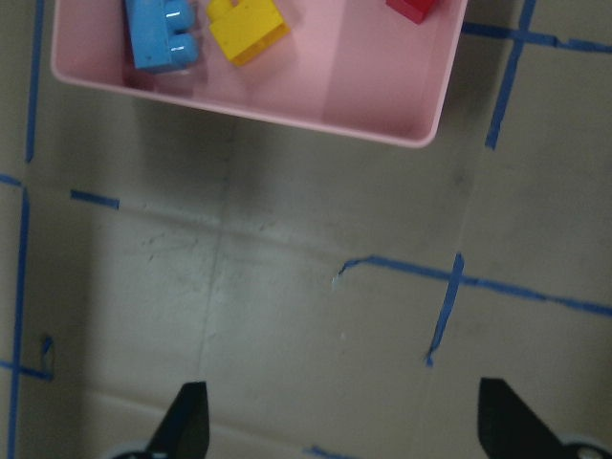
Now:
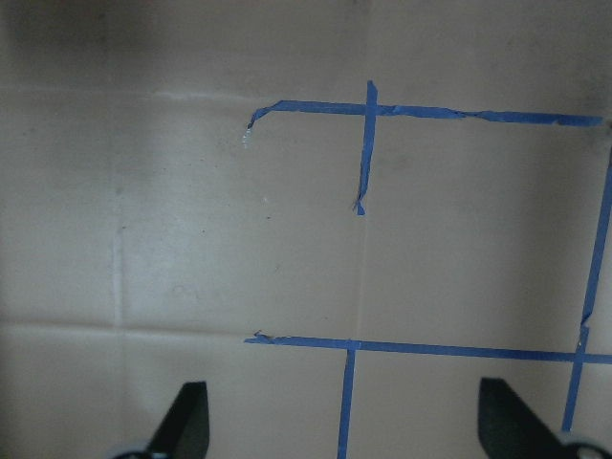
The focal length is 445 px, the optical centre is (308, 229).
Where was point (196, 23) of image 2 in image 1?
[308, 178]
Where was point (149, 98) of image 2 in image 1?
[255, 233]
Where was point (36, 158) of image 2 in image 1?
[150, 265]
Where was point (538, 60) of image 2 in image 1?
out of view
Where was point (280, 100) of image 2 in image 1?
[372, 256]
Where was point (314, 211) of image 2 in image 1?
[385, 355]
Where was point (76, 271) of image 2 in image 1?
[167, 363]
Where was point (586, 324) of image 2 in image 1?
out of view
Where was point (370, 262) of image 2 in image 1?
[430, 409]
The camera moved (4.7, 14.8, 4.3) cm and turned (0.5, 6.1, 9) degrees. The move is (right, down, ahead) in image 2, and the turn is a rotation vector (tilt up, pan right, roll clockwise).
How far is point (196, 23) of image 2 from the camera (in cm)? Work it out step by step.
Match in image 1: (308, 178)
Lens distortion: small
Without the rotation = (308, 178) rotated by (-0.5, -6.1, -9) degrees = (253, 186)
Disparity in y = 186 − 23 = 163 px
Pixels from centre = 186 − 229 = -43 px
Depth = (focal length × move down − pixels from centre × move ahead) ÷ disparity = (445 × 14.8 − (-43) × 4.3) ÷ 163 = (6586 − (-184.9)) ÷ 163 = 6770.9 ÷ 163 = 41.5 cm
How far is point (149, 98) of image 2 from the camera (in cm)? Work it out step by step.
Match in image 1: (255, 233)
Lens distortion: small
Without the rotation = (255, 233) rotated by (-0.5, -6.1, -9) degrees = (208, 249)
Disparity in y = 249 − 98 = 151 px
Pixels from centre = 249 − 229 = 20 px
Depth = (focal length × move down − pixels from centre × move ahead) ÷ disparity = (445 × 14.8 − 20 × 4.3) ÷ 151 = (6586 − 86) ÷ 151 = 6500 ÷ 151 = 43.0 cm
